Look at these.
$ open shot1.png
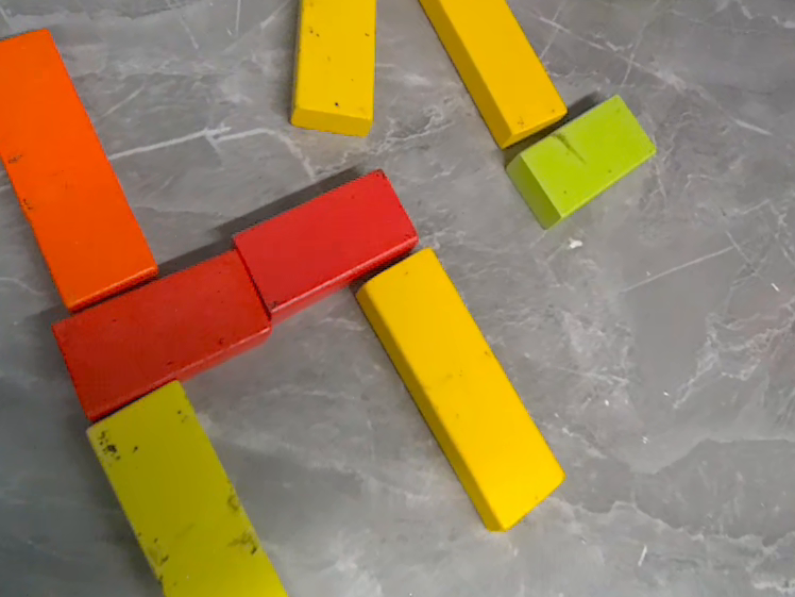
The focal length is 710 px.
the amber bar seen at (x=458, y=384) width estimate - 3 cm
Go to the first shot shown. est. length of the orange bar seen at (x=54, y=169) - 9 cm
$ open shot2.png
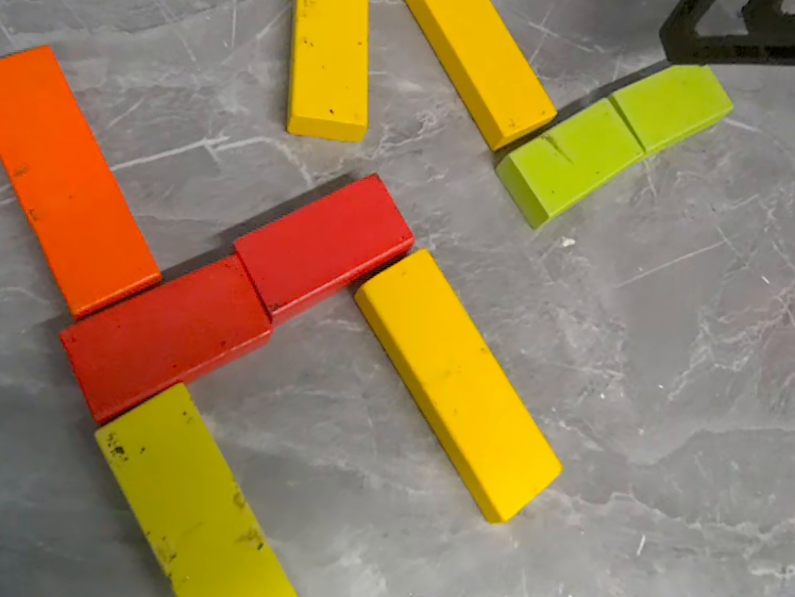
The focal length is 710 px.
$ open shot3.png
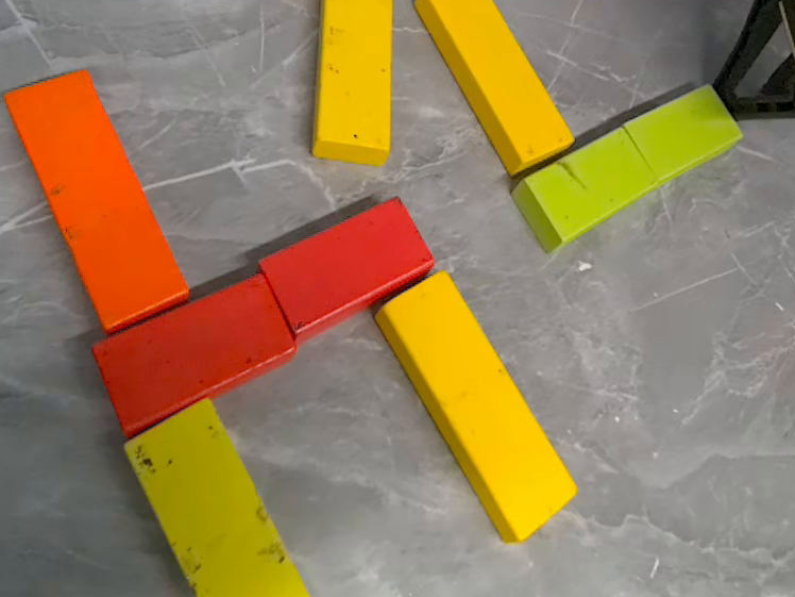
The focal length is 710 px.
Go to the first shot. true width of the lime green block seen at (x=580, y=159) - 3 cm
